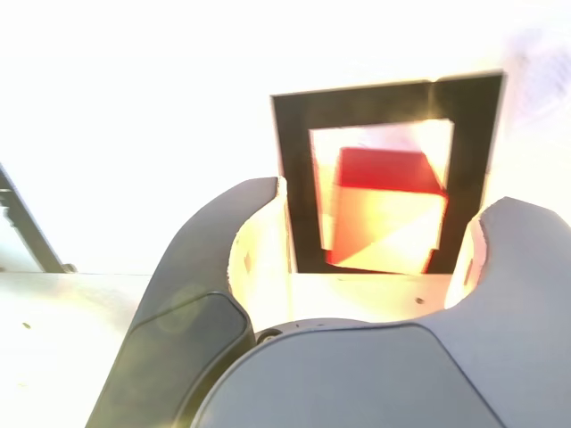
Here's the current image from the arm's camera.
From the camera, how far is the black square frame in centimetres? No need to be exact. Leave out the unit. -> 15
